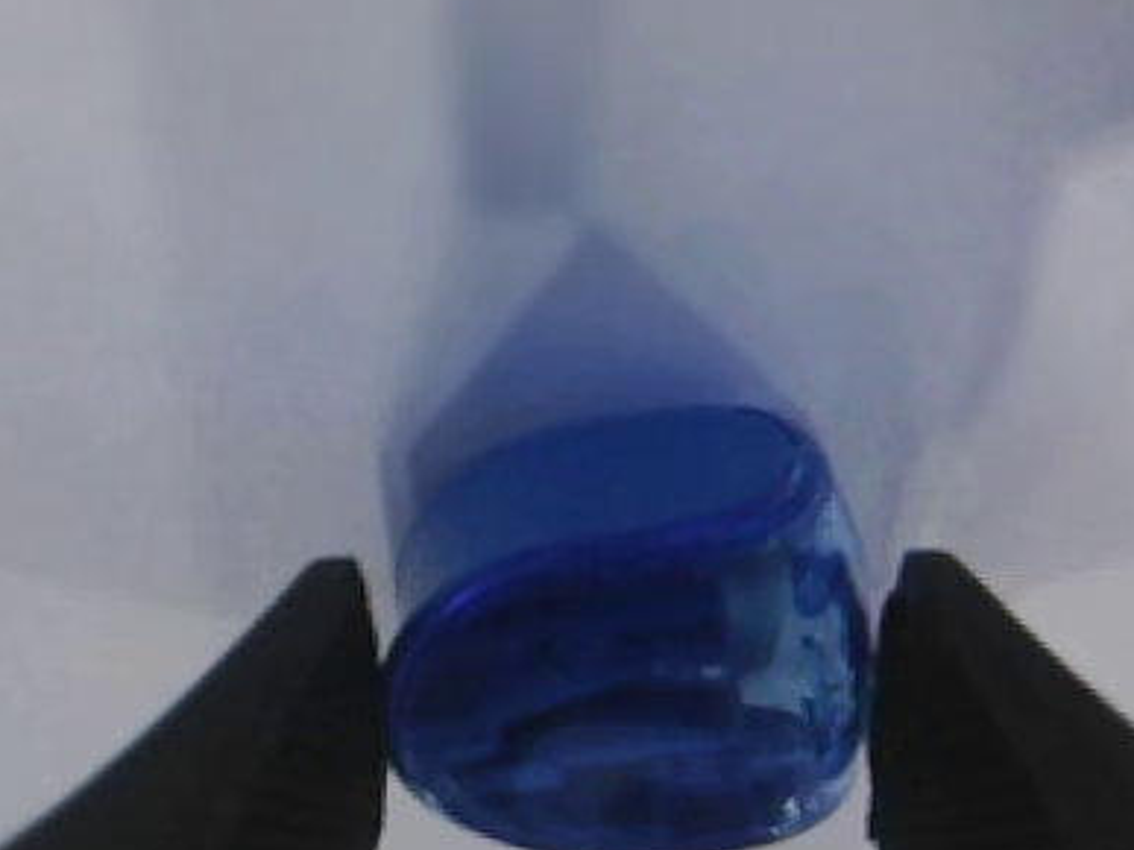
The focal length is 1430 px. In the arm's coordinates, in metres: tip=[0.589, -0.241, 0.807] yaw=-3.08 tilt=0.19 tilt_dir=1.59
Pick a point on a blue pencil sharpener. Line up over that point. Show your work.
Blue pencil sharpener: pixel (631, 660)
Spot straight below the gripper: (618, 596)
Error right in the picture: about 0.000 m
Error up in the picture: about 0.003 m
Picture right, in the arm's axes = (cos(yaw), sin(yaw)) = (cos(-3.08), sin(-3.08)) = (-0.998, -0.062)
Picture up, in the arm's axes = (-sin(yaw), cos(yaw)) = (0.062, -0.998)
Move = error right * picture right + error up * picture up = 0.000 * (-0.998, -0.062) + 0.003 * (0.062, -0.998) = (0.000, -0.003) m
Target = tip + move = (0.589, -0.241) + (0.000, -0.003) = (0.589, -0.244) m
Distance to move = sqrt(0.000^2 + (-0.003)^2) = 0.003 m
Already lined up (within 0.02 m)? 0.003 < 0.02, so yes
